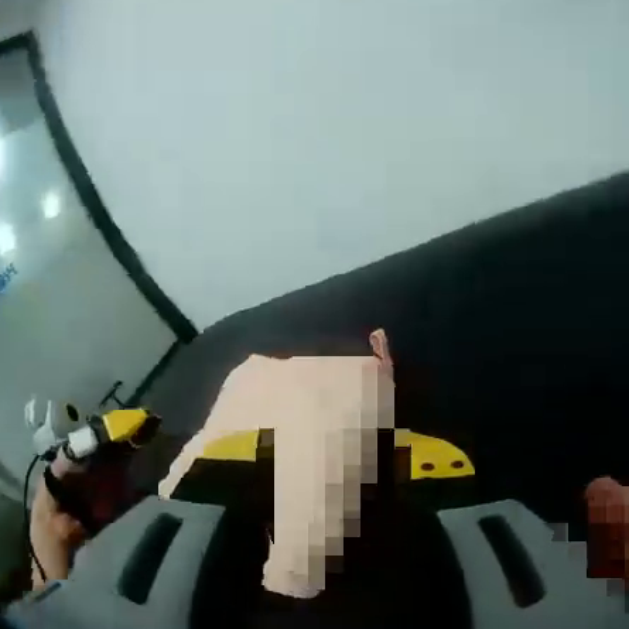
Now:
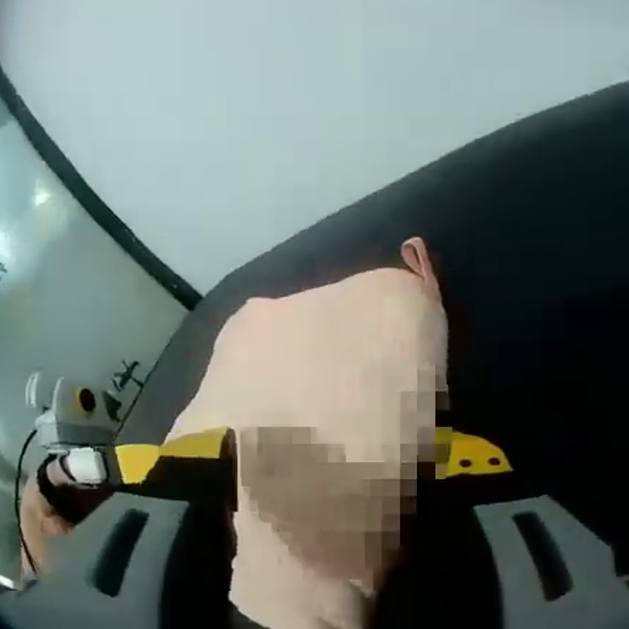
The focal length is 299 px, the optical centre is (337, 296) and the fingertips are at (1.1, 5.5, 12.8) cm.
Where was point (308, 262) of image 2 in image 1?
[302, 322]
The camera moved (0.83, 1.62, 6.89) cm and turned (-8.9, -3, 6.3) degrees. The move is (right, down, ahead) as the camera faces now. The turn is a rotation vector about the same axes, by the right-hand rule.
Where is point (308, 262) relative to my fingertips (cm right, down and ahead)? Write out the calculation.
Same point in image 1: (302, 322)
Lens distortion: too large to triangulate
Depth by eye ≈ 37.3 cm
Right of the camera = (x − centre x) × depth / focal length = (308 − 337) × 37.3 / 299 = -3.6 cm
Down from the camera = (y − centre y) × depth / focal length = (262 − 296) × 37.3 / 299 = -4.2 cm
Offset = (right, down, depth) − fingertips = (-3.6, -4.2, 37.3) − (1.1, 5.5, 12.8) = (-4.7, -9.7, 24.5) cm
Would the fingertips close on that exact spot? no
